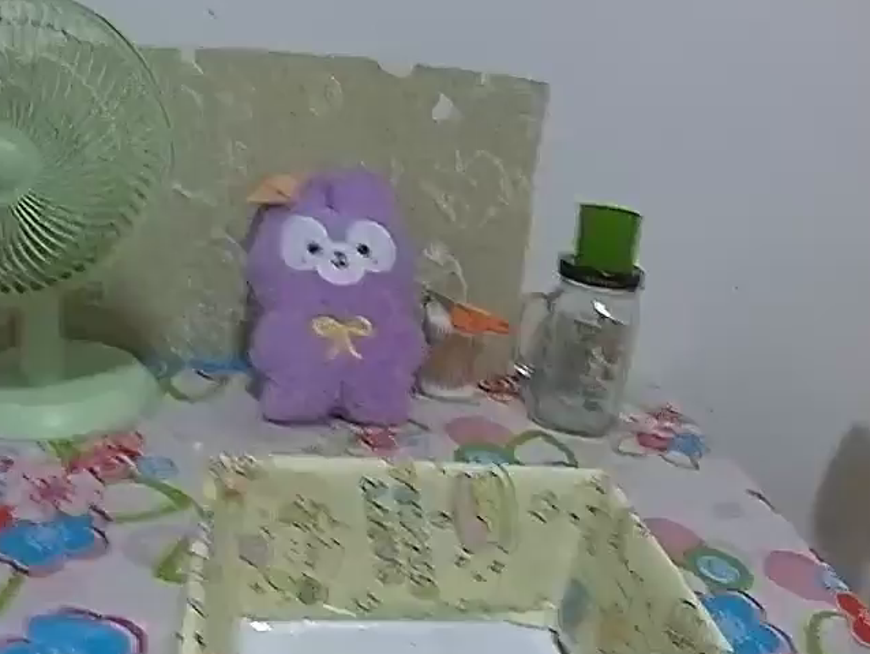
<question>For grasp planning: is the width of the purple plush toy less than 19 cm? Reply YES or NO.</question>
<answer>YES.</answer>
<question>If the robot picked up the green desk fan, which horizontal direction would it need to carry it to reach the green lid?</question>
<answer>right</answer>
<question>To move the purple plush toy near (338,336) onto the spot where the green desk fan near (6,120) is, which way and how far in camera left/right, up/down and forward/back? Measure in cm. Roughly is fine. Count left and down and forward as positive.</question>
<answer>21, -11, -18</answer>
